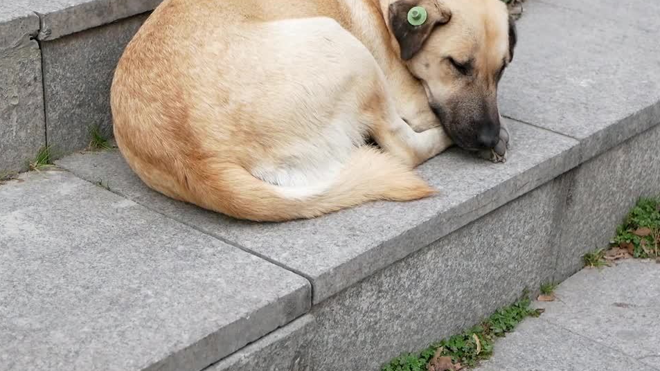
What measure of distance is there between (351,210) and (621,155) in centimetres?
161

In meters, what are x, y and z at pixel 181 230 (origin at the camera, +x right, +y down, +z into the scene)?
(-0.49, 0.15, 3.40)

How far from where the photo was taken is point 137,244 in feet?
10.8

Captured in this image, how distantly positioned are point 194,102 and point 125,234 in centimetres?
49

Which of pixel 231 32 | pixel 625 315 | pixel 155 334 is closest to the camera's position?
pixel 155 334

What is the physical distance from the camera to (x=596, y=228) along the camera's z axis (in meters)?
4.65

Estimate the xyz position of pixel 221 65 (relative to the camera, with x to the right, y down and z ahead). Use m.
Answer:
(-0.36, -0.40, 3.44)

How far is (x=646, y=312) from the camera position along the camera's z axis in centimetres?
431

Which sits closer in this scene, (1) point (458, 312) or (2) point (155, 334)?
(2) point (155, 334)

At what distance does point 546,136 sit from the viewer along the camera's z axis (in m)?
4.24

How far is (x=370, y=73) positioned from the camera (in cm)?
365

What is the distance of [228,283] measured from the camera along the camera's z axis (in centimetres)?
309

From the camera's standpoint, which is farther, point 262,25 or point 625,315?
point 625,315

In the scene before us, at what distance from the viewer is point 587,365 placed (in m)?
3.91

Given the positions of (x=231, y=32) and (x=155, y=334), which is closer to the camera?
(x=155, y=334)

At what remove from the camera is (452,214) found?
3.62m

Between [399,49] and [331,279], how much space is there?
1.14 m

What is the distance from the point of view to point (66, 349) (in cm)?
274

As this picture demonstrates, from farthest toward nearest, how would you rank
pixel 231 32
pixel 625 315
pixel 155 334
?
pixel 625 315 > pixel 231 32 > pixel 155 334

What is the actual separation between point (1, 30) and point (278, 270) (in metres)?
1.34

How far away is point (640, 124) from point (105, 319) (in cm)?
269

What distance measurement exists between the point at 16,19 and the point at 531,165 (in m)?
1.98

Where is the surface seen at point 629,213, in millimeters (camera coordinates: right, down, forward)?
(1419, 133, 4855)
